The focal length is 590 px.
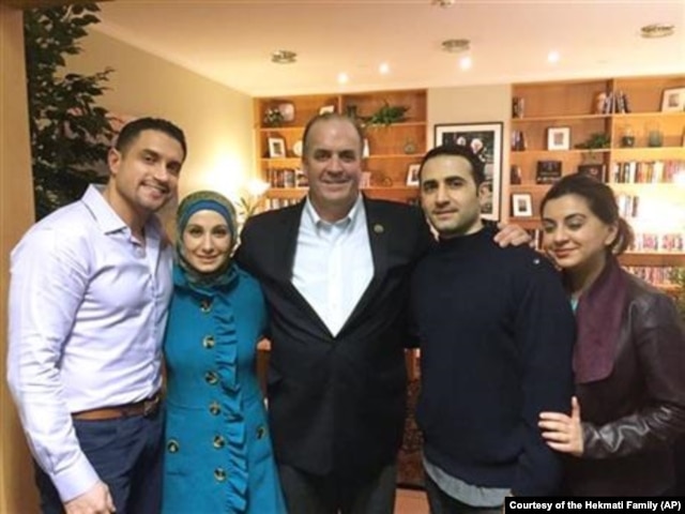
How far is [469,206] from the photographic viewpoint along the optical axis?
152 cm

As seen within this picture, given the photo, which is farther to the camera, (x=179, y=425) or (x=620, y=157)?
(x=620, y=157)

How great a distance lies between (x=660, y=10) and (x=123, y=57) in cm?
352

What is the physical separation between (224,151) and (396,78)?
6.05ft

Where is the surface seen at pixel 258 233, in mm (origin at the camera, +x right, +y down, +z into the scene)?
(-252, -69, 1767)

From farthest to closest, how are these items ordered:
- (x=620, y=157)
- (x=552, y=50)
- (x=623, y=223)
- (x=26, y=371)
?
(x=620, y=157)
(x=552, y=50)
(x=623, y=223)
(x=26, y=371)

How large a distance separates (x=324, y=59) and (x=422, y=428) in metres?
3.97

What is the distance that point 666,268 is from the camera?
224 inches

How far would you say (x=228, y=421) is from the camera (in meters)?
1.56

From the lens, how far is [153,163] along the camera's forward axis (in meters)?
1.49

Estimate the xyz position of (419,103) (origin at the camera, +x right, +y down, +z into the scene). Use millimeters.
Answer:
(811, -1627, 6238)

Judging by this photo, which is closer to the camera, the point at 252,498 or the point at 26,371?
the point at 26,371

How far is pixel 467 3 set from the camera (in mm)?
3500

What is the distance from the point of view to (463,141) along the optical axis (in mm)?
5945

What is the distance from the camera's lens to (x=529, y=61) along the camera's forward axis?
5.13 meters

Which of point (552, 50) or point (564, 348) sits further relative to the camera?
point (552, 50)

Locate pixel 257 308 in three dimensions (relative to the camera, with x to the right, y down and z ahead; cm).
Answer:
(-24, 15, 167)

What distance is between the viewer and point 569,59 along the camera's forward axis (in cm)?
505

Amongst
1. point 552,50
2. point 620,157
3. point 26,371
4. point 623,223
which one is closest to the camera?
point 26,371

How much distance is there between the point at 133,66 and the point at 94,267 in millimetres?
3218

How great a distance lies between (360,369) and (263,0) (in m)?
2.58

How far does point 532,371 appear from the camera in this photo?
139 cm

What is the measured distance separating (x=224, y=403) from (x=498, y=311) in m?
0.75
